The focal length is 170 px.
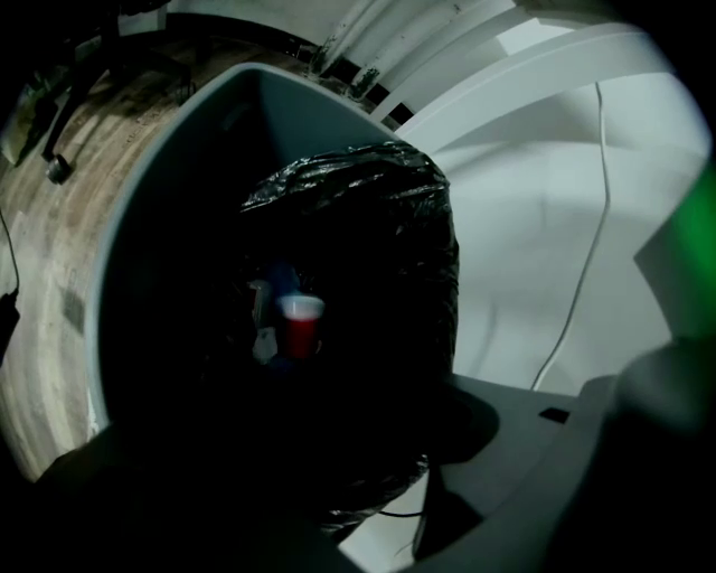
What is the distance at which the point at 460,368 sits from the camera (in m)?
0.240

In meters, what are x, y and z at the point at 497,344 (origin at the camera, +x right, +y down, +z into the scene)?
(0.211, 0.088, 0.207)

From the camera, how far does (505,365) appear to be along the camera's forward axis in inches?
7.43

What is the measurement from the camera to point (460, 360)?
0.803 ft

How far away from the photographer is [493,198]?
25.6 cm

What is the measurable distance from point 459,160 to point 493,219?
0.227m

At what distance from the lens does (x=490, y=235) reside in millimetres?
252

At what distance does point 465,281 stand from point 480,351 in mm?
124

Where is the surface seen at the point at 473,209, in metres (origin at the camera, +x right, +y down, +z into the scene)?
(0.237, -0.157, 0.290)

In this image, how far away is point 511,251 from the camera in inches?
8.56

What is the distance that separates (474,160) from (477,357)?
434 mm

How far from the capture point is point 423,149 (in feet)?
0.673

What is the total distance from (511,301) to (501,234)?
0.391 feet

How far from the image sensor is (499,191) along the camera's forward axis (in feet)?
0.810

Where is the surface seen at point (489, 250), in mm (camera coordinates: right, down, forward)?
(231, -64, 250)

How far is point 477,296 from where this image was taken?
0.828ft
